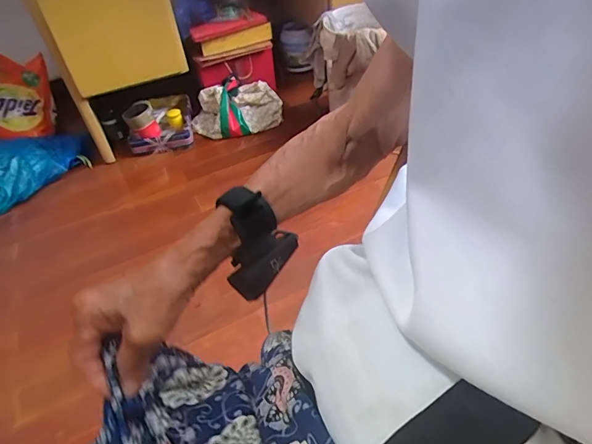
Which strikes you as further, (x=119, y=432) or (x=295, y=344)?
(x=119, y=432)

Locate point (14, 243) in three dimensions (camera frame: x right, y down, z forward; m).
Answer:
(-0.717, 0.054, 1.037)

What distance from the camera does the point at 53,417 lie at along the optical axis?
2.364 feet

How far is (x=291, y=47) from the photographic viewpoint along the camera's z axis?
4.545 ft

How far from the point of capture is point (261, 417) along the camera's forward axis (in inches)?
9.87

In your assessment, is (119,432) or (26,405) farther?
(26,405)

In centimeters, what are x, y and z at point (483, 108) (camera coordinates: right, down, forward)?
(7.8, -4.7, 16.9)

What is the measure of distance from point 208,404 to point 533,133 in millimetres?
257

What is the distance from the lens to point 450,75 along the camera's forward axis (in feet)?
0.58

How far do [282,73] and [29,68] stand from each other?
80.8cm

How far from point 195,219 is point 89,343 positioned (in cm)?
81.9

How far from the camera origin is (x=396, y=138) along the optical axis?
342 millimetres

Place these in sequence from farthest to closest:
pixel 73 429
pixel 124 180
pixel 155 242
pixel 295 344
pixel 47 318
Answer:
pixel 124 180 > pixel 155 242 > pixel 47 318 > pixel 73 429 > pixel 295 344

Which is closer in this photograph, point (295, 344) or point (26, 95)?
point (295, 344)

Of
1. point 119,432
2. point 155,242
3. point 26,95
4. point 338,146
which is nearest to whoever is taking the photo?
point 119,432

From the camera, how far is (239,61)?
133.0cm

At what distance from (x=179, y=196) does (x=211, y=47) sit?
0.53 m

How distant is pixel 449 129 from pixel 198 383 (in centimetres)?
24.9

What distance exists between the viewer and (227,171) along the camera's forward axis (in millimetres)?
1186

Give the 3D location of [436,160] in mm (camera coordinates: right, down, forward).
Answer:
(67, -29, 194)

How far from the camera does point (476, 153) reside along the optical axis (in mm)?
175

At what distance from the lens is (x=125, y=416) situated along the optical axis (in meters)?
0.29

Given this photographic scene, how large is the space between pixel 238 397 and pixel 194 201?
0.86 meters
